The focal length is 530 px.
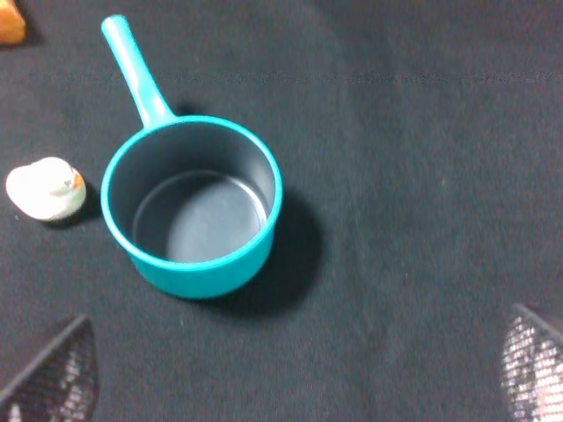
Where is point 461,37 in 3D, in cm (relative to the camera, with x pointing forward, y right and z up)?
(49.5, 16.3, 16.0)

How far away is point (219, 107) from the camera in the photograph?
44.1cm

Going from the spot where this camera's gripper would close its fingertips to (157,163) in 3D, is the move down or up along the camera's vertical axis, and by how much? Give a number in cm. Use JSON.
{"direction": "up", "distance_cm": 6.4}

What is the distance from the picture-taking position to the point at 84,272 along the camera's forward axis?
36.7cm

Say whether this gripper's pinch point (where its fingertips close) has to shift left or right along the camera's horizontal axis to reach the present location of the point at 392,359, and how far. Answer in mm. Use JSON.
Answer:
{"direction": "right", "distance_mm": 69}

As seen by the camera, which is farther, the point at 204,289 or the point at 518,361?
the point at 204,289

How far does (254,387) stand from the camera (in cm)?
33.9

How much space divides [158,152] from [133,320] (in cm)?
11.4

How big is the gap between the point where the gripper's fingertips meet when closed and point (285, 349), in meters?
0.239

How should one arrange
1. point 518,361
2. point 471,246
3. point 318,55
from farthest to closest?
point 318,55 > point 471,246 > point 518,361

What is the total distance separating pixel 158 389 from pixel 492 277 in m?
0.241

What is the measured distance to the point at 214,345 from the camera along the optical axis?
1.147 ft

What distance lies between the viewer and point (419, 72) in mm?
472

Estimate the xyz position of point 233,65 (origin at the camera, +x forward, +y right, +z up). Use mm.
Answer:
(463, -43, 126)

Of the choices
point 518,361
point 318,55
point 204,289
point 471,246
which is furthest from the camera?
point 318,55

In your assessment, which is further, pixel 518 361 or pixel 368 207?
pixel 368 207

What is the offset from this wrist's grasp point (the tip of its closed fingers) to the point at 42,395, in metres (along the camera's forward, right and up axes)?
(-0.030, -0.043, -0.001)

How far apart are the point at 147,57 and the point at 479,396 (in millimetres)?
418

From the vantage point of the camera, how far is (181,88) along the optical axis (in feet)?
1.470

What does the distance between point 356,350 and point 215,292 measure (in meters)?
0.100

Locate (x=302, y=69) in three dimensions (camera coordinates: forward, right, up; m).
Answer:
(0.466, 0.016, 0.124)

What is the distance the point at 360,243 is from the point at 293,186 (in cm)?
6.7

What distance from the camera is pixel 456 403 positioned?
343 millimetres

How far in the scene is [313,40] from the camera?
0.482 meters

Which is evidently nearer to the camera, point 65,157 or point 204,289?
point 204,289

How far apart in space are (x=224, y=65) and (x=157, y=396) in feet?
0.898

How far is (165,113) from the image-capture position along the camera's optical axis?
1.187ft
